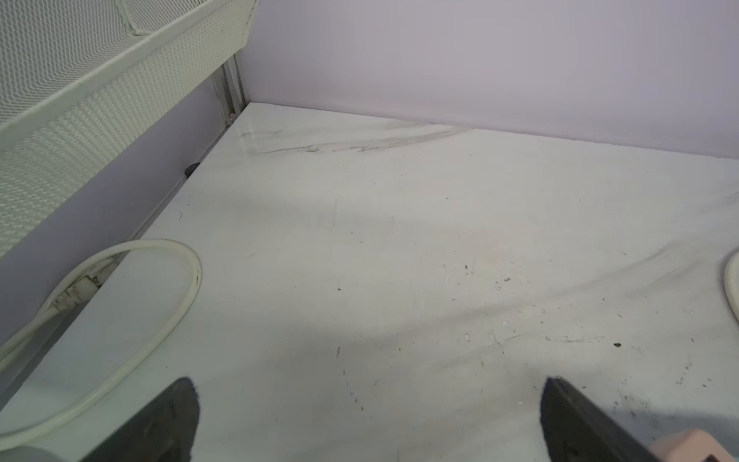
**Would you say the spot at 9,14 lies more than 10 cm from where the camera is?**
yes

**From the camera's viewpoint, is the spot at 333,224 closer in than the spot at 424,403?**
no

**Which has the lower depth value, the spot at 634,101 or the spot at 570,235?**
spot at 570,235

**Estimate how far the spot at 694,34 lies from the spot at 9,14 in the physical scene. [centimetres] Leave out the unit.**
60.9

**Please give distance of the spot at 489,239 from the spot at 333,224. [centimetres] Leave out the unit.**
15.1

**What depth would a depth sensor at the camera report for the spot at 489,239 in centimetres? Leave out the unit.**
32.7

